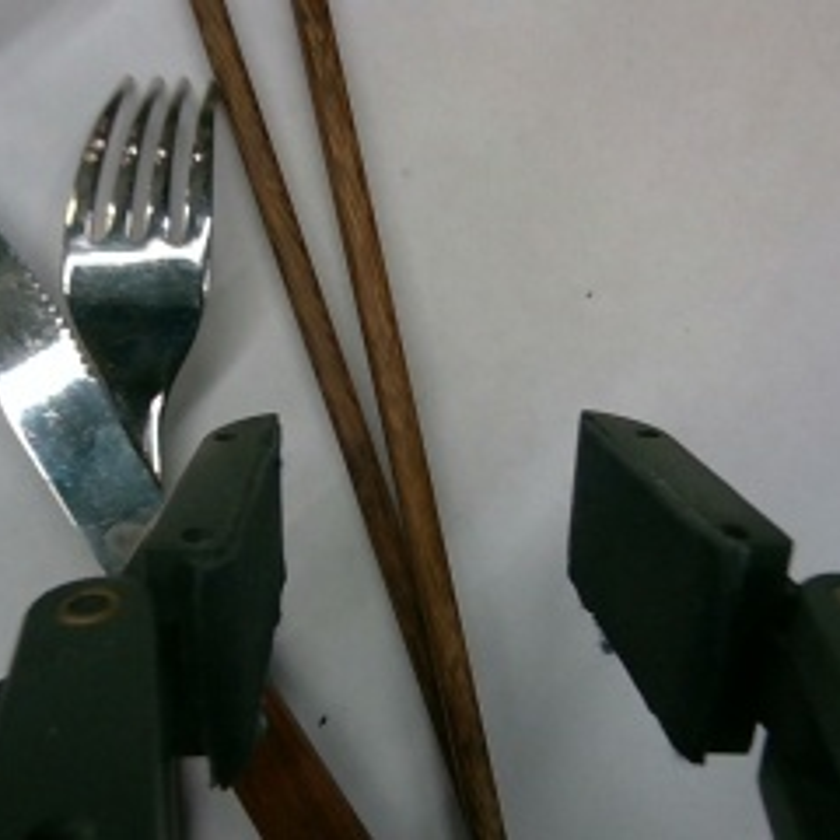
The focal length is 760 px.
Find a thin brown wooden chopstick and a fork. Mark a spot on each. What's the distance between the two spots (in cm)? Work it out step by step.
Thin brown wooden chopstick: at (337, 124), depth ≈ 14.4 cm
Fork: at (138, 218), depth ≈ 12.9 cm
Gap in the image plane ≈ 4.0 cm
Depth gap = 14.4 − 12.9 = 1.5 cm
Distance = √(gap in the image plane² + depth gap²) = √(4.0² + 1.5²) = 4.3 cm
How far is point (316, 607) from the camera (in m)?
0.136
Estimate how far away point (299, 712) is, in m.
0.133
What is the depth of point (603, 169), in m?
0.149
